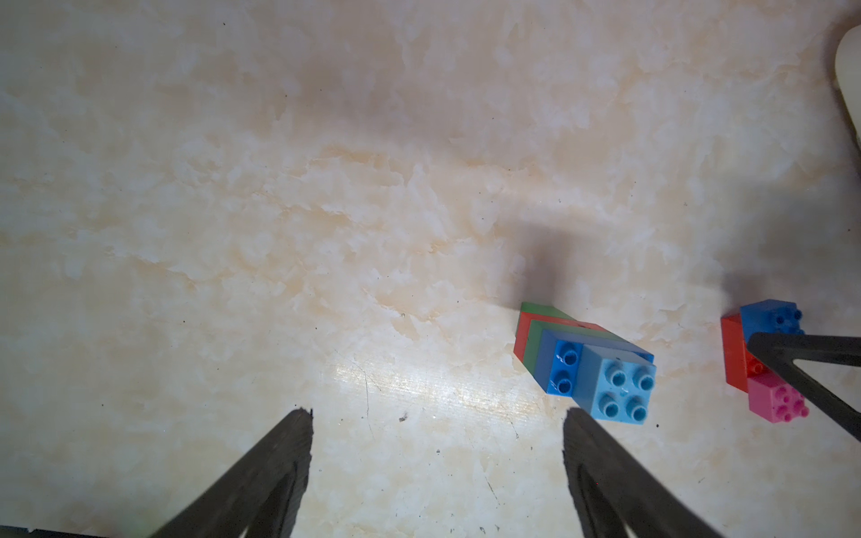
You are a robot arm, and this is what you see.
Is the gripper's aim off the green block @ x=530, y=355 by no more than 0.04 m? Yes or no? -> no
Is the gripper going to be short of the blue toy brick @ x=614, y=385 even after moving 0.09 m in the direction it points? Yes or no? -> no
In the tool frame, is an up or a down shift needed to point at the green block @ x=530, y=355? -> down
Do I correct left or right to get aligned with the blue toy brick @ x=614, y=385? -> right
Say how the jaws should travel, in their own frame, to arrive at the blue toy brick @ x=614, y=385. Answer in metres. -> right: 0.09 / down: 0.04 / forward: 0.05
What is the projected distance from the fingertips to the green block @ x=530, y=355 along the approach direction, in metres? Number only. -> 0.09
